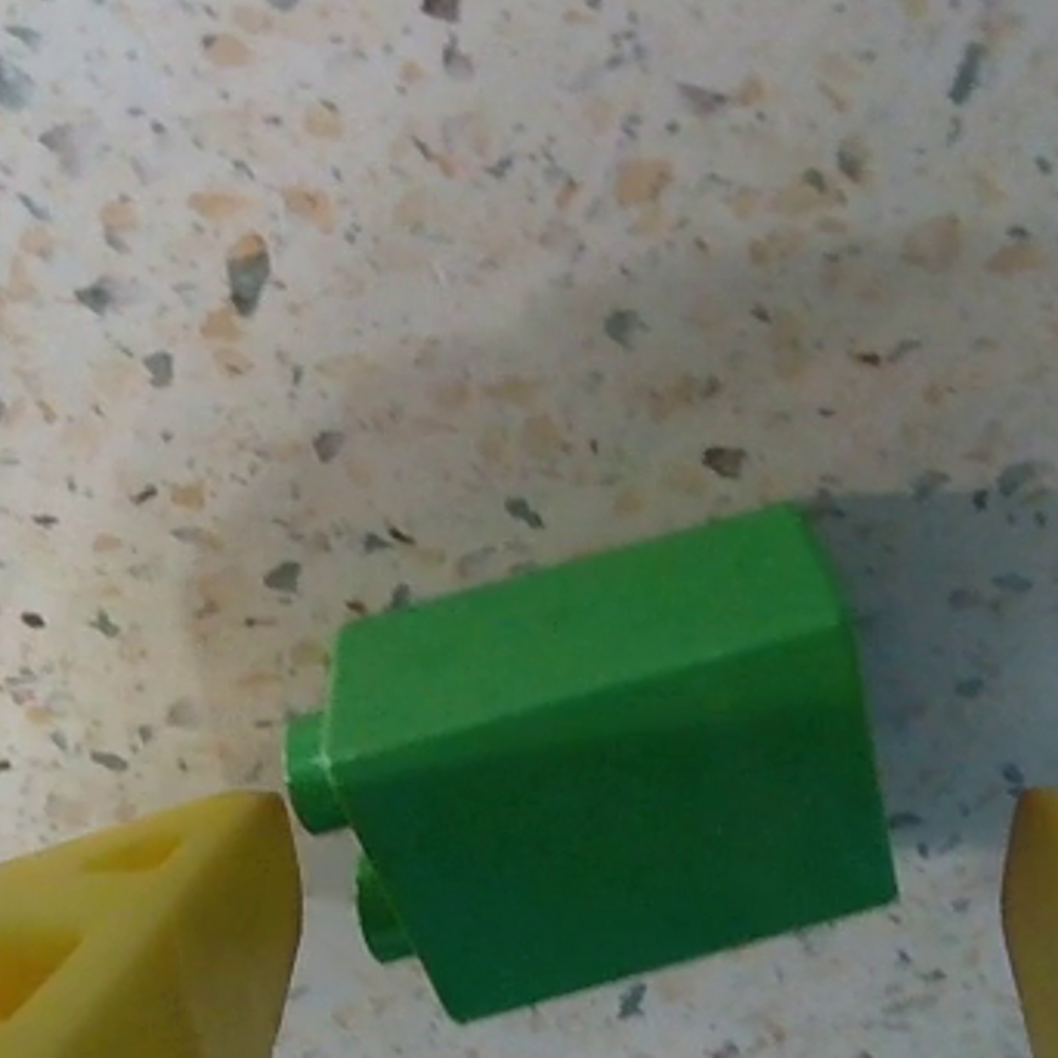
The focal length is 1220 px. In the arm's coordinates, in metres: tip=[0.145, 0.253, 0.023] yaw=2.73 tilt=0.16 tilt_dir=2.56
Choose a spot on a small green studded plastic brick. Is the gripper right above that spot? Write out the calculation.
Small green studded plastic brick: at (598, 762)
Going straight down, the gripper lands at: (650, 851)
Gap right in the picture ≈ -0.003 m
Gap up in the picture ≈ 0.010 m
Picture right, in the arm's axes = (cos(yaw), sin(yaw)) = (cos(2.73), sin(2.73)) = (-0.916, 0.400)
Picture up, in the arm's axes = (-sin(yaw), cos(yaw)) = (-0.400, -0.916)
Move = gap right * picture right + gap up * picture up = -0.003 * (-0.916, 0.400) + 0.010 * (-0.400, -0.916) = (-0.001, -0.010) m
New position = tip + move = (0.145, 0.253) + (-0.001, -0.010) = (0.144, 0.243) m
Length of the move = sqrt((-0.001)^2 + (-0.010)^2) = 0.010 m
Lined up (within 0.02 m)? 0.010 < 0.02, so yes
